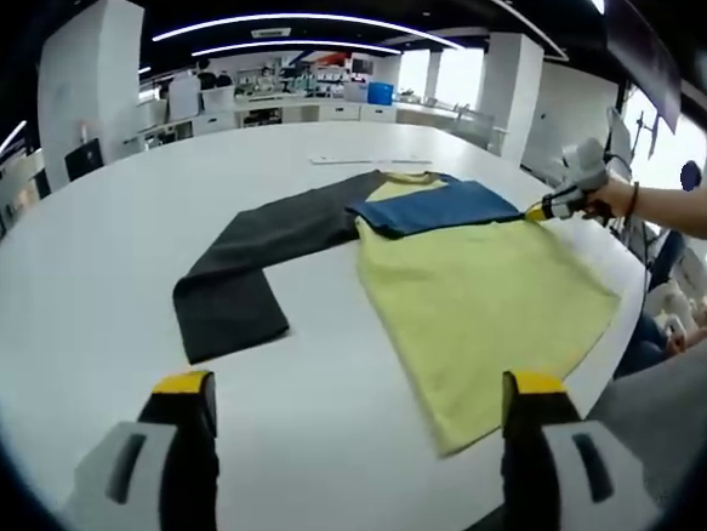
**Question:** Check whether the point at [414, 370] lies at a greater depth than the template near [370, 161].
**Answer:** No.

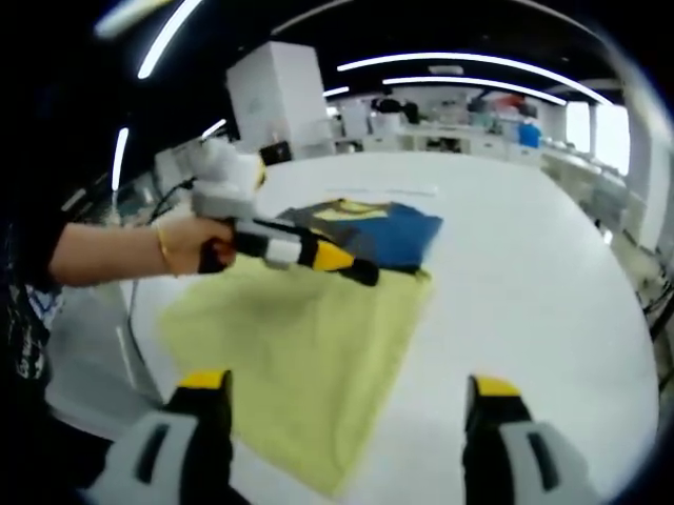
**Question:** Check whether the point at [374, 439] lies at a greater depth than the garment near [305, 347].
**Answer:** No.

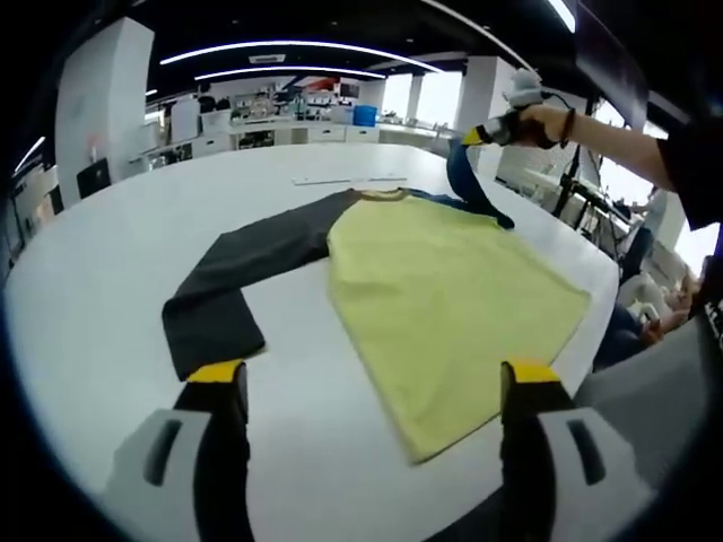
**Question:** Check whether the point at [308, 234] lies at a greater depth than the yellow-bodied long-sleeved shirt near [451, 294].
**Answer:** Yes.

